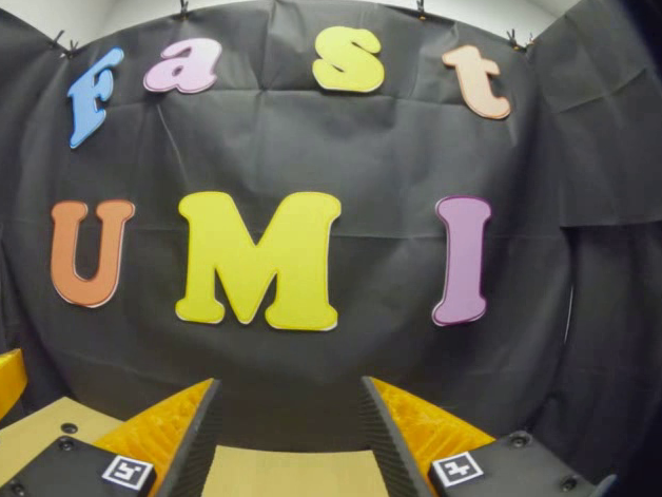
- So how far away from us is pixel (x=426, y=304) in this picture? [inches]
- Approx. 27.5 inches.
- Quick one: depth of pixel (x=96, y=83)? [inches]
- Approx. 28.5 inches.
- Report the depth value at pixel (x=198, y=36). [inches]
- Approx. 29.4 inches.
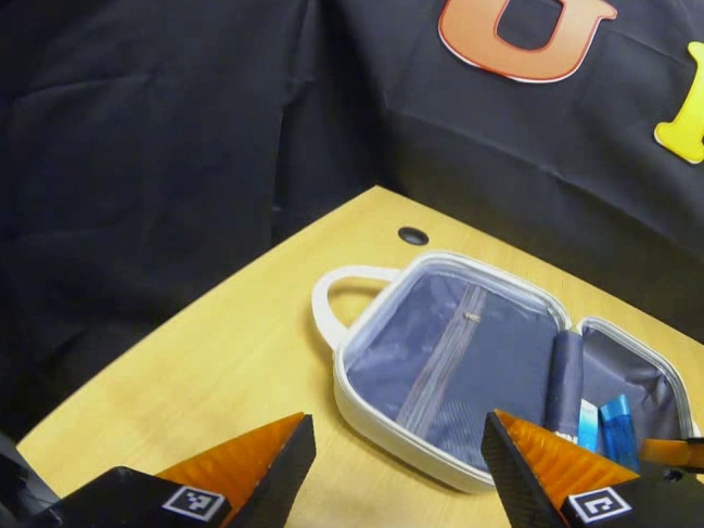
- So how far away from us is pixel (x=559, y=502) in this picture? [inches]
- Approx. 2.3 inches.
- Quick one: depth of pixel (x=152, y=167)? [inches]
- Approx. 20.9 inches.
- Report the depth value at pixel (x=248, y=171). [inches]
- Approx. 24.8 inches.
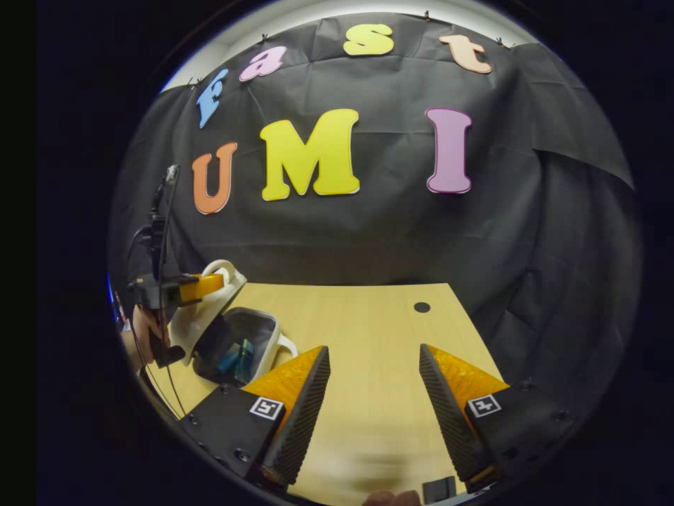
- So how far away from us is pixel (x=386, y=214) in this picture? [inches]
- Approx. 27.8 inches.
- Quick one: depth of pixel (x=517, y=196)? [inches]
- Approx. 24.3 inches.
- Report the depth value at pixel (x=203, y=199). [inches]
- Approx. 31.2 inches.
